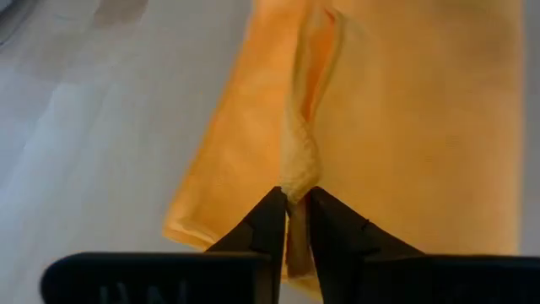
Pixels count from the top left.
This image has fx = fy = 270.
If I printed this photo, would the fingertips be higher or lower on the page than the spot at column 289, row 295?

Higher

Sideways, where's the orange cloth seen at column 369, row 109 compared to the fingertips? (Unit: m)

right: 0.046

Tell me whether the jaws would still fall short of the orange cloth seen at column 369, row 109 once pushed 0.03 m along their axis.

Yep

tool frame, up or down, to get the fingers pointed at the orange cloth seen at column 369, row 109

up

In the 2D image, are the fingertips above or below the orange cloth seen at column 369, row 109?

Below

